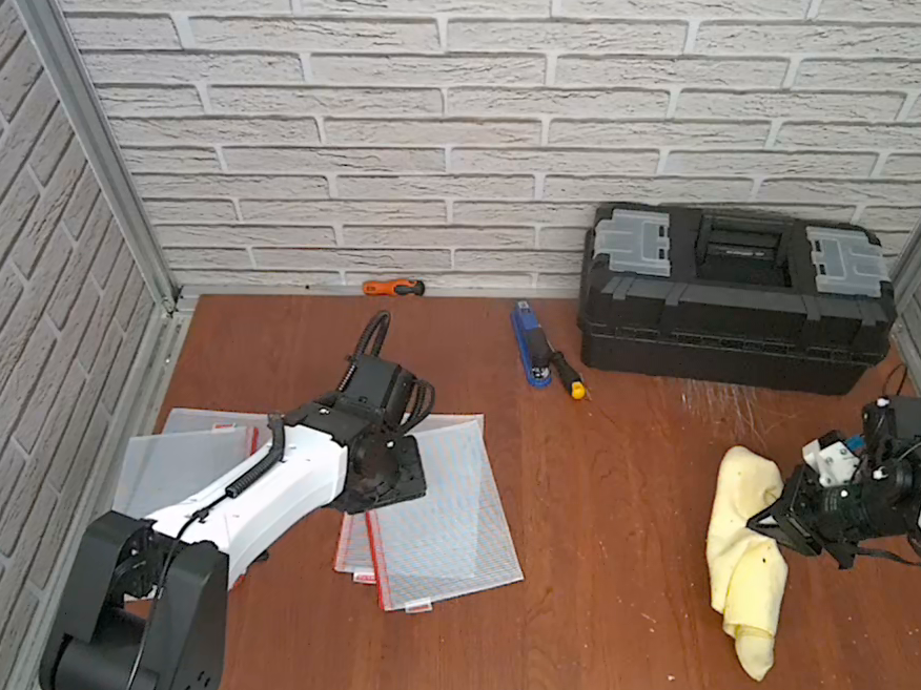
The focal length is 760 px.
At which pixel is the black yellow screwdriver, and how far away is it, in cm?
(575, 388), 108.5 cm
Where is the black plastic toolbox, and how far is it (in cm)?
(775, 308), 98.7 cm
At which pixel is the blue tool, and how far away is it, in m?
(537, 358), 1.091 m
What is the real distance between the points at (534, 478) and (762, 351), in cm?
35.2
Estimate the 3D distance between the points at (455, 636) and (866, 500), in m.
0.470
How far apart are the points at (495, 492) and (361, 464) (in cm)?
36.6
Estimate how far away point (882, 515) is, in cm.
71.4
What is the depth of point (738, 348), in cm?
102.6
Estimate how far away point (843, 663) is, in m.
0.872
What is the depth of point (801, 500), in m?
0.775
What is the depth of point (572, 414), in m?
1.084
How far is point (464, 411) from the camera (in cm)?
108.6
